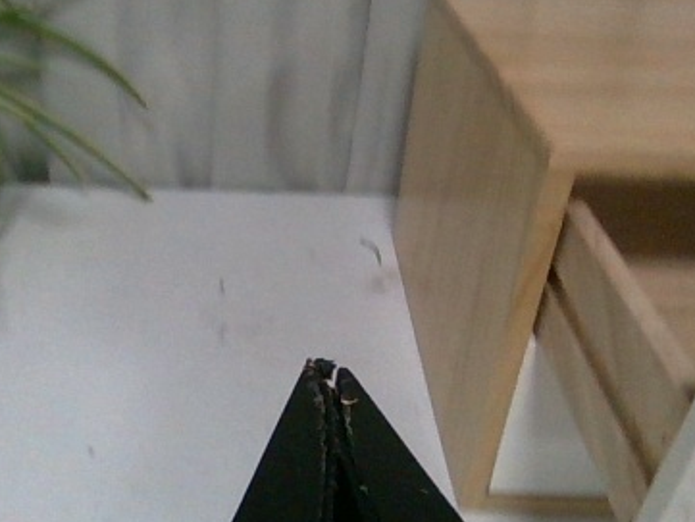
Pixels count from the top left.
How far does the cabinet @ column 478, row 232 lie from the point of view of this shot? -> 39.3 cm
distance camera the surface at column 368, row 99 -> 61.7 cm
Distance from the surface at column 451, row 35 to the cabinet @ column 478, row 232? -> 13.3 cm
